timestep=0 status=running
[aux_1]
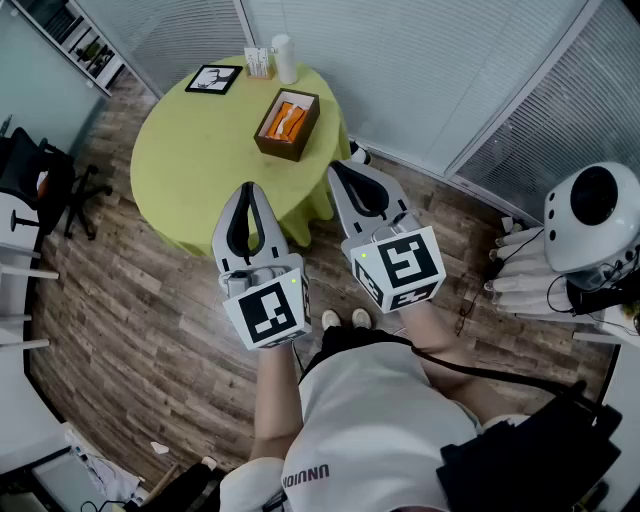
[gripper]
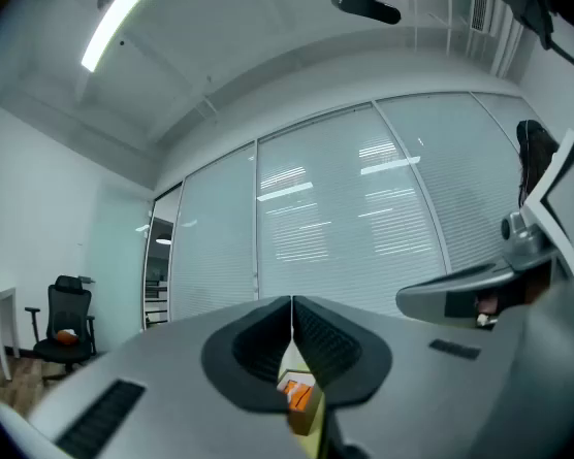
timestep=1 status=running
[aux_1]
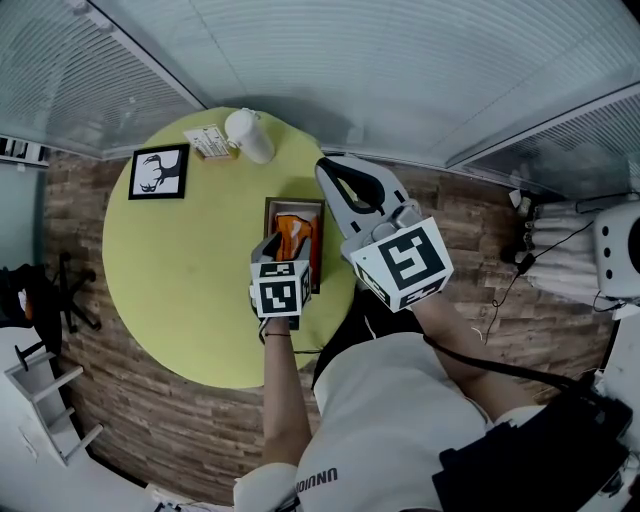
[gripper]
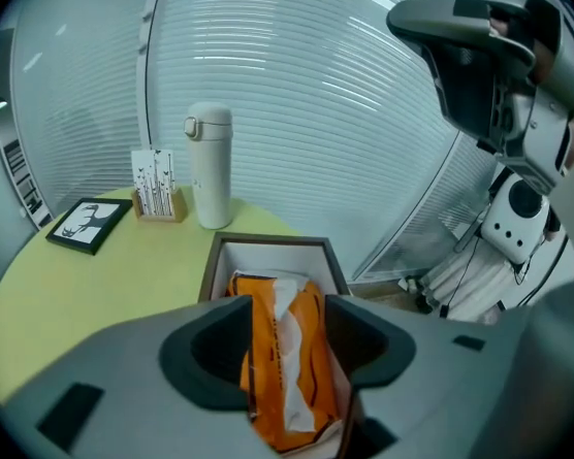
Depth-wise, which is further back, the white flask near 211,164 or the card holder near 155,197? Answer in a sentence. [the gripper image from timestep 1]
Ranking the white flask near 211,164 and the card holder near 155,197 by depth, the farther comes out as the card holder.

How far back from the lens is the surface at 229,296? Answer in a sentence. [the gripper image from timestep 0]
The z-distance from the camera to the surface at 229,296 is 97.4 cm.

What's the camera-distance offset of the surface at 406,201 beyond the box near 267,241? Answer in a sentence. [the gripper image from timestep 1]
The surface at 406,201 sits deeper in the scene than the box near 267,241, by 44.9 cm.

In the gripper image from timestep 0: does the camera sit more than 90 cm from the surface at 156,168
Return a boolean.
True

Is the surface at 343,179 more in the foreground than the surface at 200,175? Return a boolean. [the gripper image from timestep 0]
True

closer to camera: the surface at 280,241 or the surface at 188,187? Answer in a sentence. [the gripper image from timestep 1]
The surface at 280,241 and the surface at 188,187 differ in depth, and the closer of them is the surface at 280,241.

